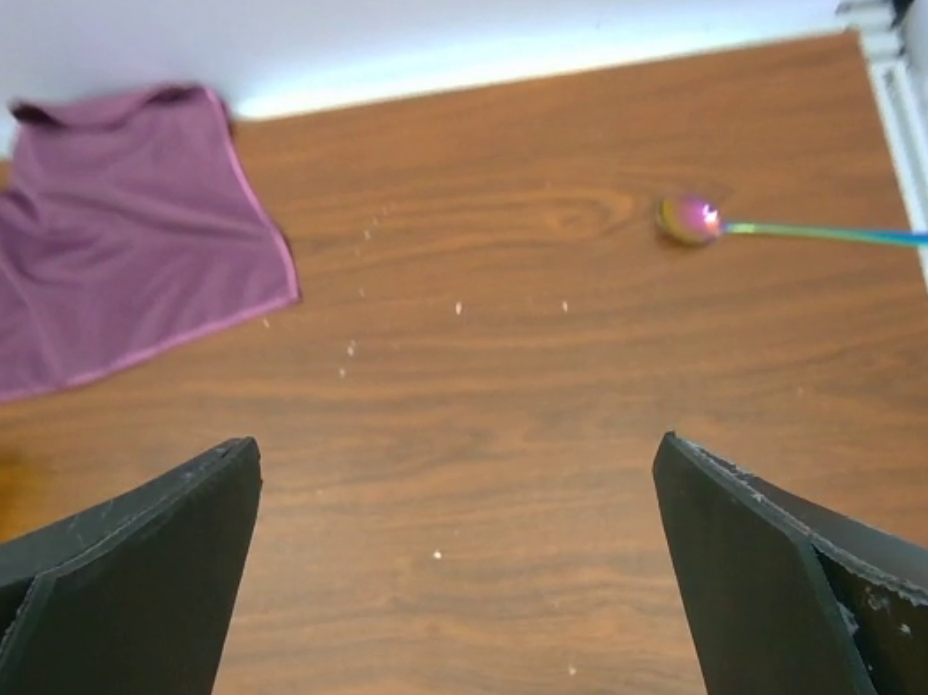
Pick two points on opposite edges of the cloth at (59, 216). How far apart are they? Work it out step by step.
Actual size: about 25.5 cm
Endpoints: (34, 104), (96, 377)
Size in pixels = sqrt((96 - 34)^2 + (377 - 104)^2) = 280 px
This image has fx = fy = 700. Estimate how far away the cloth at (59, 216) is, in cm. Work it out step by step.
Depth = focal length * actual size / size in pixels = 700 * 25.5 / 280 = 63.8 cm
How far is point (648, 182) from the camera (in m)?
0.571
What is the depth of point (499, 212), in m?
0.586
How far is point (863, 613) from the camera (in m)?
0.073
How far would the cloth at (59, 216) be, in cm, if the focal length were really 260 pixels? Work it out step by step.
Depth = focal length * actual size / size in pixels = 260 * 25.5 / 280 = 23.7 cm
